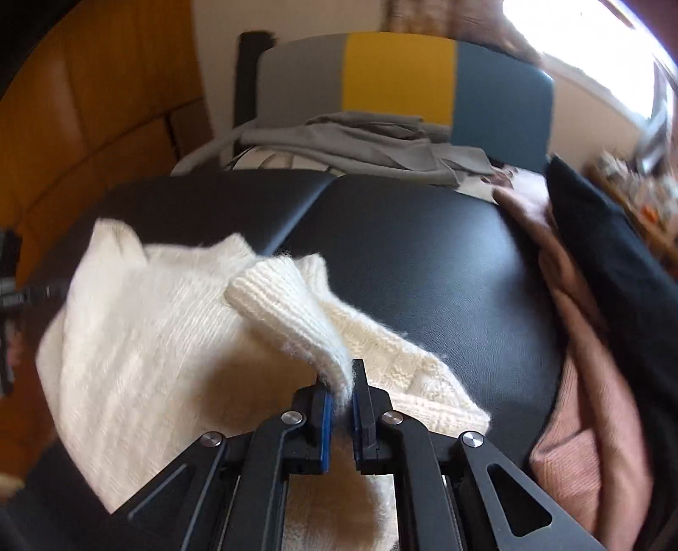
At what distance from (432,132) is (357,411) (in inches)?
33.28

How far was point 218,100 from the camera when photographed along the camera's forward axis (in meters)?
1.039

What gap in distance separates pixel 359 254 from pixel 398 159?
47.7cm

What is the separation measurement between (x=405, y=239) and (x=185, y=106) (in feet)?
4.667

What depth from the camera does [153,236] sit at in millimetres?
344

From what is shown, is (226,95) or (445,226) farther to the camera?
(226,95)

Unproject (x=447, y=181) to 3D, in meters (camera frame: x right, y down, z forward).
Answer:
(0.266, -0.281, 0.552)

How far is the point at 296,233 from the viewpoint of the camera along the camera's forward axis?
1.020 ft

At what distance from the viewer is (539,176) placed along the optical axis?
593 millimetres

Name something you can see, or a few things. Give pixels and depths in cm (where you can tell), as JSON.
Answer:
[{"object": "pink garment", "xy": [585, 403]}, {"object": "grey garment", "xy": [360, 144], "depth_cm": 64.8}, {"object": "black padded table", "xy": [424, 254], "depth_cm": 27.6}, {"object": "cream knit sweater", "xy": [140, 339], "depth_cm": 18.0}, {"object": "black garment", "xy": [615, 263]}, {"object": "chair", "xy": [403, 76], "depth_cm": 61.0}]

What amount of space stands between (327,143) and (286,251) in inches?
21.44

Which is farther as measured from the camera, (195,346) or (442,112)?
(442,112)

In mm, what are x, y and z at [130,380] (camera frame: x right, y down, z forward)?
(-174, 70, 157)

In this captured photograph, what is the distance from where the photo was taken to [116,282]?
0.229 m

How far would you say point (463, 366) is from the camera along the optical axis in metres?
0.190

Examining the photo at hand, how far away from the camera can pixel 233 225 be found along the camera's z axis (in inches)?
13.14

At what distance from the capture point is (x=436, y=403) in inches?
5.92

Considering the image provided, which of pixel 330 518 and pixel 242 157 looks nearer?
pixel 330 518
